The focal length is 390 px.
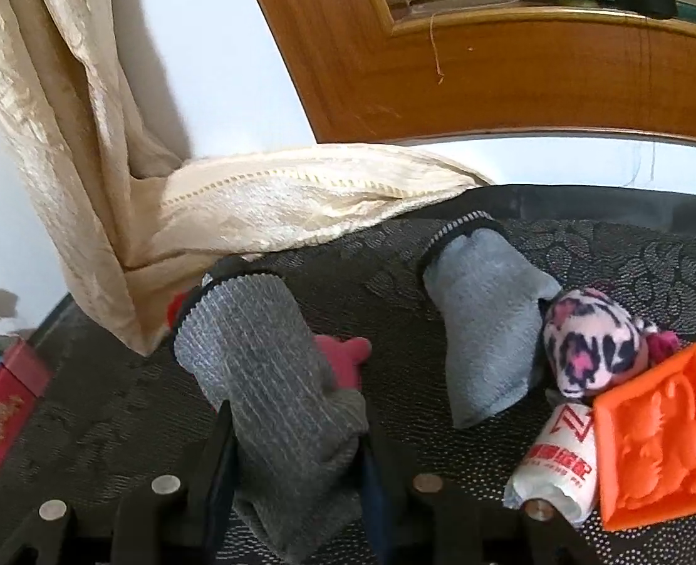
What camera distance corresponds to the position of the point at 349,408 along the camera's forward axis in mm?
101

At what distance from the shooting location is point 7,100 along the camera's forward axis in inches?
6.15

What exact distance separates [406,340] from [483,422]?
0.235 feet

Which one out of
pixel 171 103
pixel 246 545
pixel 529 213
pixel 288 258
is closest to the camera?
pixel 246 545

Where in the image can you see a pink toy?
(346, 358)

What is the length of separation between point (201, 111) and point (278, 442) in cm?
42.4

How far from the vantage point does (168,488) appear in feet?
0.220

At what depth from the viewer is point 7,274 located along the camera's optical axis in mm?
379

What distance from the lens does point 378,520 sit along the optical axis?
0.229 feet

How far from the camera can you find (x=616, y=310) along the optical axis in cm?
12.6

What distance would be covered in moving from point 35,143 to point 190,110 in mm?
248

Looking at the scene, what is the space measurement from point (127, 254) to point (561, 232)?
0.362 meters

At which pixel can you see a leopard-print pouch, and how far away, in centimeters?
(591, 343), 11.9 centimeters

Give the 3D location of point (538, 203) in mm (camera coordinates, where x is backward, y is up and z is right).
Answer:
(-301, 70, 166)

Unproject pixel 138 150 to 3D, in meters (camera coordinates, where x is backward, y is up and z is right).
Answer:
(-0.387, 0.162, -0.240)

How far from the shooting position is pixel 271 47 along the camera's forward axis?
32.6 centimetres

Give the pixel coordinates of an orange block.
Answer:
(672, 443)

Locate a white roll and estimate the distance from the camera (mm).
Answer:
(553, 468), 114 mm

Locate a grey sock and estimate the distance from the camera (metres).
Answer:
(277, 380), 0.103 metres

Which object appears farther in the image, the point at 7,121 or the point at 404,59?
the point at 404,59

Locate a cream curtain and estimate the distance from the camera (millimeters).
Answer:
(202, 199), 345 millimeters

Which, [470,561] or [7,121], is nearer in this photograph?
[470,561]

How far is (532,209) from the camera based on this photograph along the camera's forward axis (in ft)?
0.971
